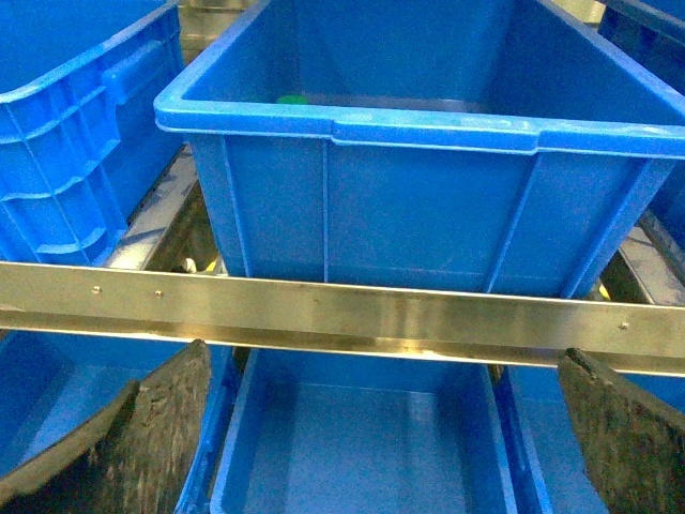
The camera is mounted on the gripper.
Give the up/down error between the gripper's forward axis and the deep blue plastic bin located at (87, 64), measured in the wrist camera view.
Answer: up: 3.7cm
In which direction and by how much should the end effector translate sideways to align with the deep blue plastic bin located at (87, 64)?
Answer: left: 21.4cm
what's the forward distance to the deep blue plastic bin located at (87, 64) from the fingertips along the gripper's axis
Answer: 29.8cm
